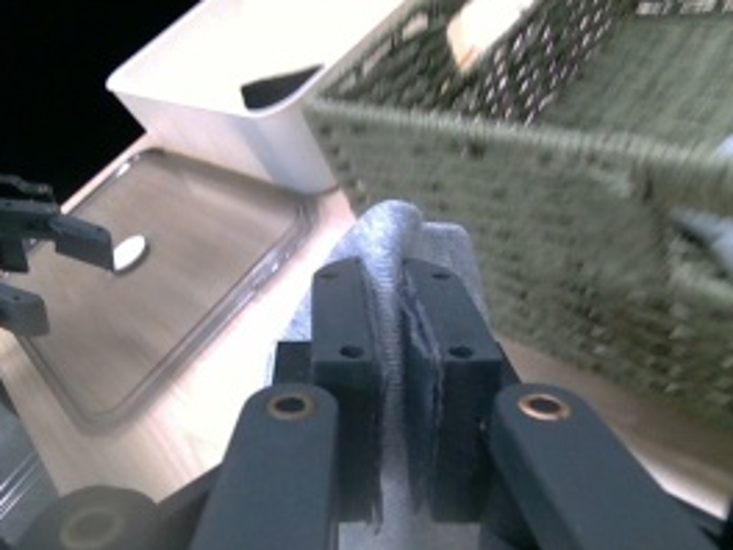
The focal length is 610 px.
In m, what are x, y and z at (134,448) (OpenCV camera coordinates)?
(-0.128, 0.096, 0.324)

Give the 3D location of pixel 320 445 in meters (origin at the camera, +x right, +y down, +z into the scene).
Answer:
(-0.005, 0.018, 0.062)

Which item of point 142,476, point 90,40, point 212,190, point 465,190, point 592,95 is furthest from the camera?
point 90,40

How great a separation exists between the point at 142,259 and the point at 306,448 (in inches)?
16.71

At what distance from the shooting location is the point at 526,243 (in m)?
0.217

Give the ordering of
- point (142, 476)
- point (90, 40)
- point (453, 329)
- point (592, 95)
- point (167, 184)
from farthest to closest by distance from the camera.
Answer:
1. point (90, 40)
2. point (167, 184)
3. point (592, 95)
4. point (142, 476)
5. point (453, 329)

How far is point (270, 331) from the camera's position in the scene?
343mm

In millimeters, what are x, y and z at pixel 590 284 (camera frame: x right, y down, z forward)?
(75, 3, 209)

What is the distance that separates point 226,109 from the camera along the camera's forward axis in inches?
15.23

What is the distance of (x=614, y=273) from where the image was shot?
19.6 centimetres

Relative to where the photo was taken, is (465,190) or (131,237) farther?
(131,237)

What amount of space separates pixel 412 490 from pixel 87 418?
0.315 meters

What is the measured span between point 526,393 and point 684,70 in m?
0.342

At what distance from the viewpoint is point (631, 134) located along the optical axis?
32.9cm

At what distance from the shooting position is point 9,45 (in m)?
1.136

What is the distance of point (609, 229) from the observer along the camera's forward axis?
0.183 meters

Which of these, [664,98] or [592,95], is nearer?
[664,98]

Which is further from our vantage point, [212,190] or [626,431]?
[212,190]

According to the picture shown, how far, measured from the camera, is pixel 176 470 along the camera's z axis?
303 millimetres

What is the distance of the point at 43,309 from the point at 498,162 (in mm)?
221

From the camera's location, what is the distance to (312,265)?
1.211 ft

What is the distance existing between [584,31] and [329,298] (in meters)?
0.347
